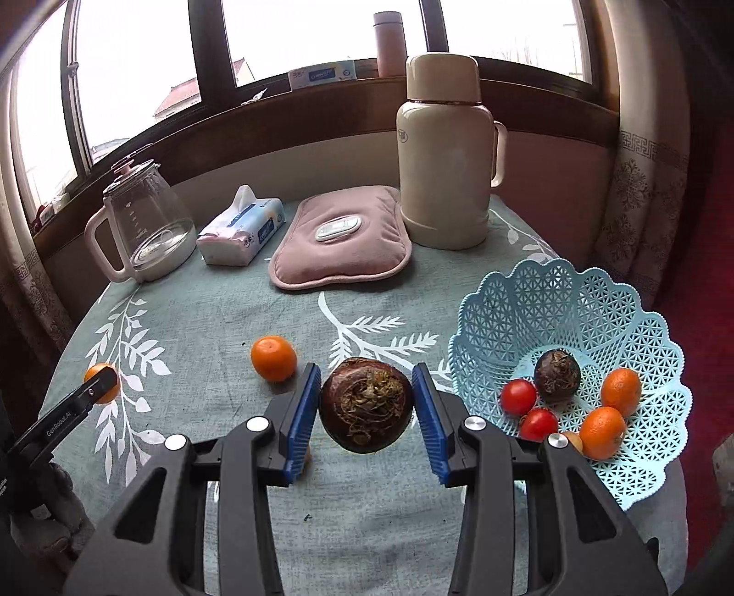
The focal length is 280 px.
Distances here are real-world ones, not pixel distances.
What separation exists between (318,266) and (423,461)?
0.223m

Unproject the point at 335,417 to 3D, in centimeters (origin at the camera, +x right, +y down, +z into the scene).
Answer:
(-1.1, 4.6, 10.3)

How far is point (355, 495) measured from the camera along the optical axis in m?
0.155

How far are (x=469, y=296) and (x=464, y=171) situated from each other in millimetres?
175

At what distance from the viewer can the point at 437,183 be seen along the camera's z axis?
0.302 m

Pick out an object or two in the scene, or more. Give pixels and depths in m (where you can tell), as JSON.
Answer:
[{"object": "glass kettle", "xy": [142, 229]}, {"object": "pale blue lattice basket", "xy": [551, 284], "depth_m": 0.221}, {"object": "cream thermos", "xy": [443, 161], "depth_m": 0.282}, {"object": "dark brown round fruit", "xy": [366, 413], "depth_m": 0.101}, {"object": "tissue pack", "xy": [241, 232], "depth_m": 0.359}, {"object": "small orange", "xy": [273, 365], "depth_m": 0.215}]

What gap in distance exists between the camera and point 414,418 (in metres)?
0.192

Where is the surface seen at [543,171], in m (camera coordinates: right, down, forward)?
(0.442, -0.319, 0.537)

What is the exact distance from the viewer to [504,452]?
0.201ft

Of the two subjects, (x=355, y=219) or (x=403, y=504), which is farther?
(x=355, y=219)

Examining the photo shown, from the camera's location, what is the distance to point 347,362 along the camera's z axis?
0.120m

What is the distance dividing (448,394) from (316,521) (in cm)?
13.6

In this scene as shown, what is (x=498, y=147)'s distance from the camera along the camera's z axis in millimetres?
323

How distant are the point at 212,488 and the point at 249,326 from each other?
0.561 feet

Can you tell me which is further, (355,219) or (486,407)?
(355,219)

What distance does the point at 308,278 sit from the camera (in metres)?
0.308

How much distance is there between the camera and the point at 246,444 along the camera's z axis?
65 mm

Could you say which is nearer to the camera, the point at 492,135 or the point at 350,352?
the point at 350,352
